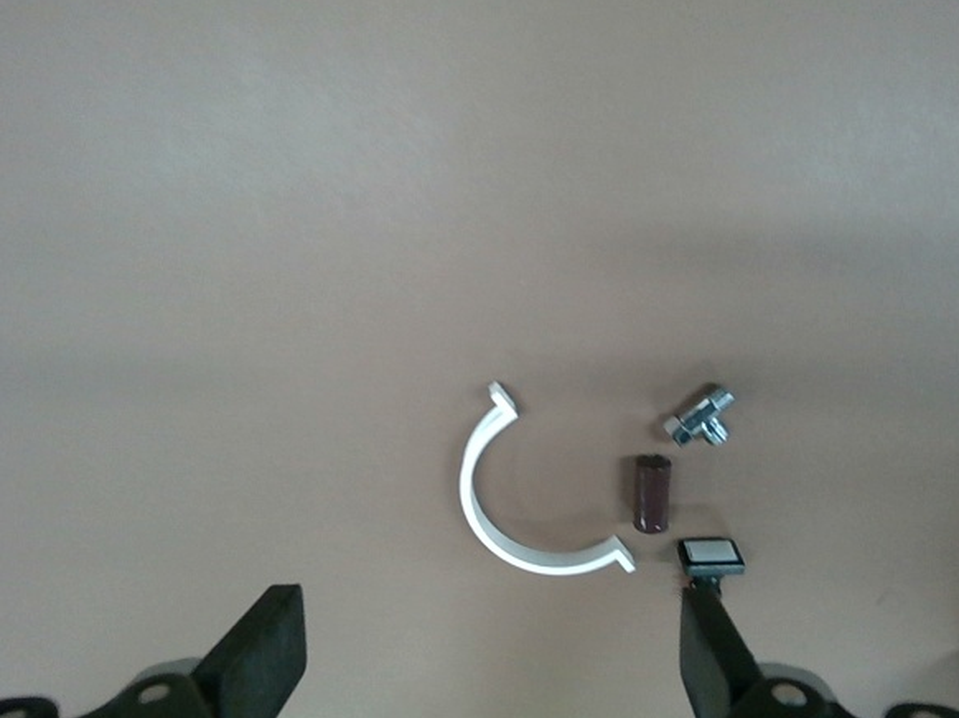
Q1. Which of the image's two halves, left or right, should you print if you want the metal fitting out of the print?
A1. left

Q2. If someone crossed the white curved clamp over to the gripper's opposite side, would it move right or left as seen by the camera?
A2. left

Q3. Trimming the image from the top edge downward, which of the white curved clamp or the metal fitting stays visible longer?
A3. the white curved clamp

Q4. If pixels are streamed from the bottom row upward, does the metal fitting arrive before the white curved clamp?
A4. no

